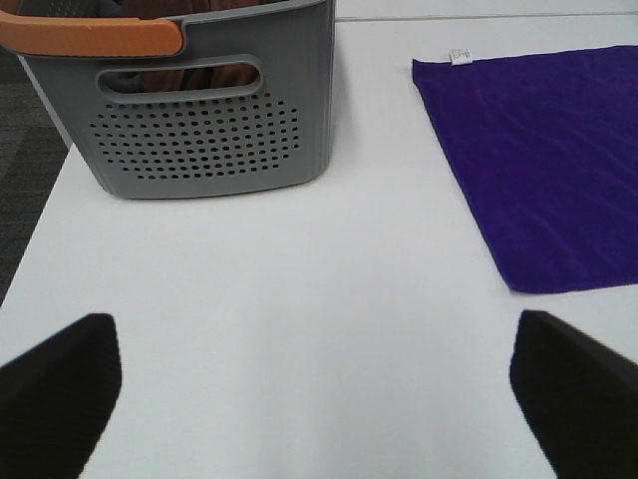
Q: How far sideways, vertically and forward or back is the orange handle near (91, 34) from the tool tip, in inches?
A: It needs 5.7 inches to the left, 2.7 inches up and 9.7 inches forward.
